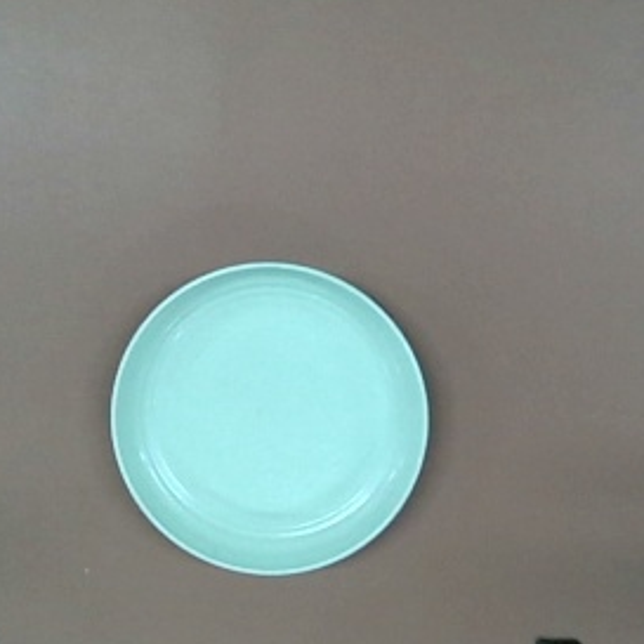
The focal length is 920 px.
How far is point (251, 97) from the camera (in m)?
0.573
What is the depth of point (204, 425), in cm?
59.3
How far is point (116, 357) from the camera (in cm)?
59.6
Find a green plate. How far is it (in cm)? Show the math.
Location: (272, 418)
Edges: (158, 306), (383, 531)
Apparent size = sqrt((383 - 158)**2 + (531 - 306)**2) = 318 px
Physical size ~ 20.0 cm
Depth = focal length * physical size / apparent size = 920 * 20.0 / 318 = 57.9 cm
